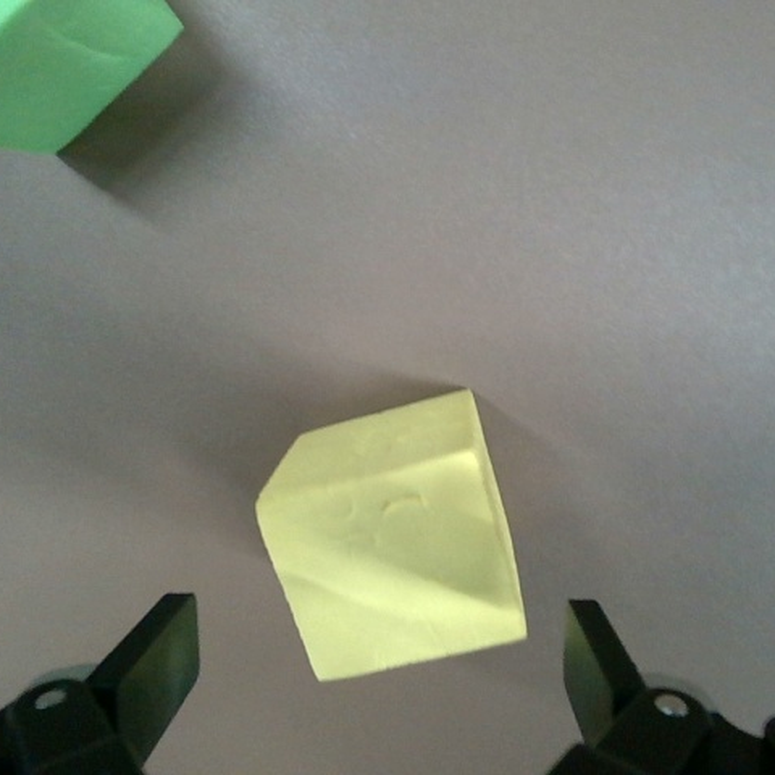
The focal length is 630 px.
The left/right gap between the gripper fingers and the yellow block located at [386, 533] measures one millimetre right.
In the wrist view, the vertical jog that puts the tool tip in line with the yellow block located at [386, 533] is twenty-five millimetres up.
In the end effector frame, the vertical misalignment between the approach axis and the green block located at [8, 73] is one hundred forty-one millimetres up.
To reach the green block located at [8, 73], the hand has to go left.
